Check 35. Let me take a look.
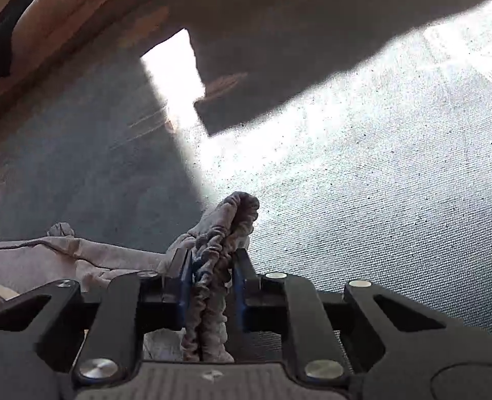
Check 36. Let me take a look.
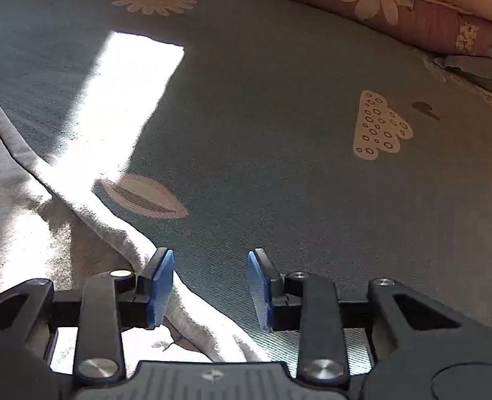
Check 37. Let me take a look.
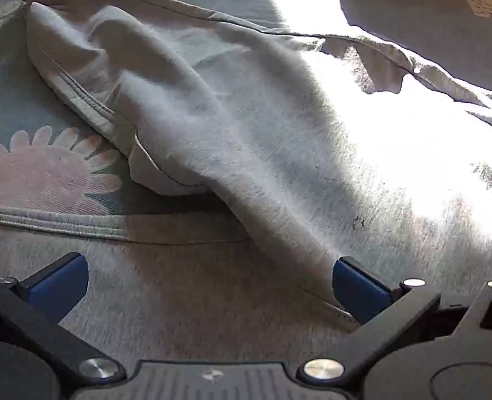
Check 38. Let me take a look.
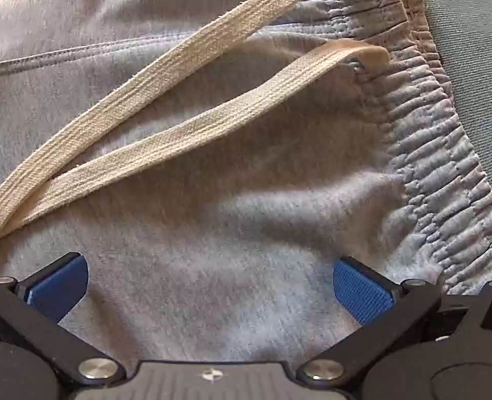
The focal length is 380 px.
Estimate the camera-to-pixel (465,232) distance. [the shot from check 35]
0.190 meters
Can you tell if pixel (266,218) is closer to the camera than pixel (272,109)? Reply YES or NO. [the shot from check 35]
YES
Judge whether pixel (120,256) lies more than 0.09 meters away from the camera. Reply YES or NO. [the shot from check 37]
YES
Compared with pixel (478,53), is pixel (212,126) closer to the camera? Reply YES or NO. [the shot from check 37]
YES
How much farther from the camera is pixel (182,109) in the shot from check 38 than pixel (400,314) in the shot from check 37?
0.081 meters
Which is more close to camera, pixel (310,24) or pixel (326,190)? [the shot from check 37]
pixel (326,190)
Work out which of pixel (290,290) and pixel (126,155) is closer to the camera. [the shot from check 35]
pixel (290,290)
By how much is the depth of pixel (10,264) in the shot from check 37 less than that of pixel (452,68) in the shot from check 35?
0.059 meters
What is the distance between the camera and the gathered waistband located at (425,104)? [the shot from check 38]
0.151 meters
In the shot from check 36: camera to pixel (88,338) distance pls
0.067 meters
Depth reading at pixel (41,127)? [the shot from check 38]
0.160 meters
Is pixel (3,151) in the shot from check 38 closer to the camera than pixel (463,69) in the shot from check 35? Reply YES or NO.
YES
